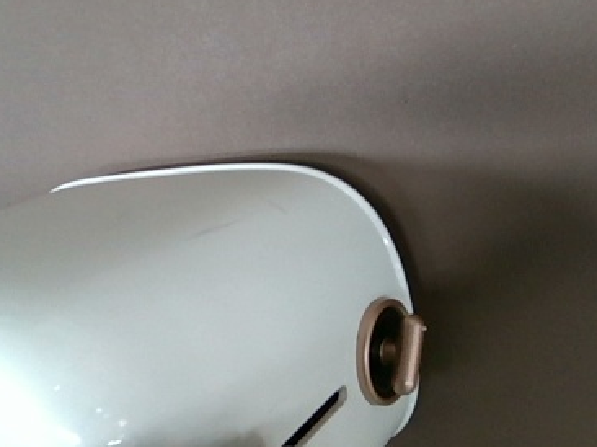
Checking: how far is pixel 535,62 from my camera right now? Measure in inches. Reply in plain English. The camera is separated from pixel 535,62 by 8.2 in.
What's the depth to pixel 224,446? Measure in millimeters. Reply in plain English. The z-distance from the camera to pixel 224,446 is 159 mm.
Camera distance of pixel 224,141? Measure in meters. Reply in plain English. The range from the camera to pixel 224,141 is 0.290 m.
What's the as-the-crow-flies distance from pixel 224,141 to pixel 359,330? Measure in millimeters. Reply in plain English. Straight-line distance, pixel 224,141 to pixel 359,330: 119 mm.
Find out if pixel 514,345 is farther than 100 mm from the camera Yes.
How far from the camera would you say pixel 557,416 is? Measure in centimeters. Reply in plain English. In camera coordinates, pixel 557,416 has a depth of 24.3 cm.
